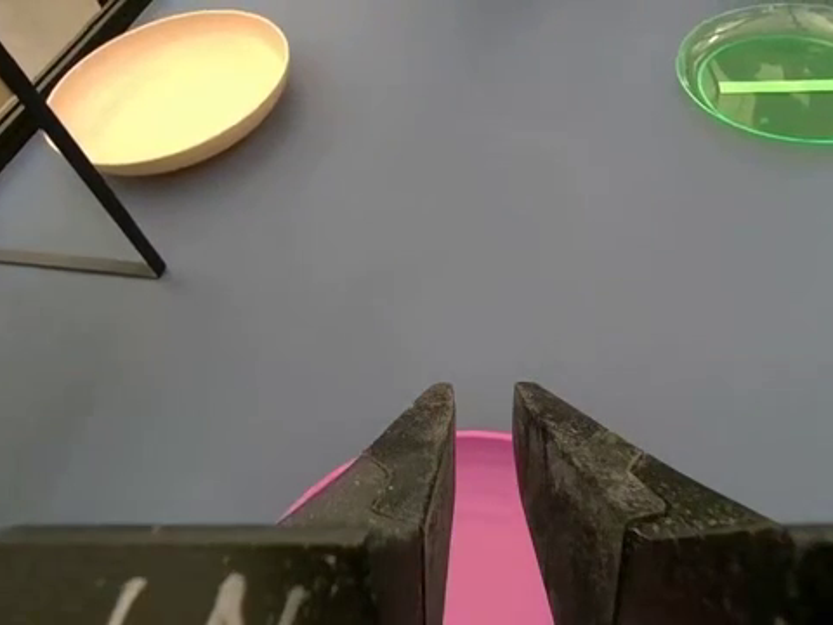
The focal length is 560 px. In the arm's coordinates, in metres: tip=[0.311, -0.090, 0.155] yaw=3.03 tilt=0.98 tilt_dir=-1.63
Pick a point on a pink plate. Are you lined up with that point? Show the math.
Pink plate: pixel (495, 589)
Where the gripper would land, going straight down: (488, 582)
Offset right in the picture ≈ 0.002 m
Offset up in the picture ≈ -0.003 m
Picture right, in the arm's axes = (cos(yaw), sin(yaw)) = (cos(3.03), sin(3.03)) = (-0.994, 0.111)
Picture up, in the arm's axes = (-sin(yaw), cos(yaw)) = (-0.111, -0.994)
Move = offset right × picture right + offset up × picture up = 0.002 × (-0.994, 0.111) + (-0.003) × (-0.111, -0.994) = (-0.002, 0.003) m
New position = tip + move = (0.311, -0.090) + (-0.002, 0.003) = (0.309, -0.087) m
Length of the move = √((-0.002)² + 0.003²) = 0.004 m
Lined up (within 0.02 m)? 0.004 < 0.02, so yes
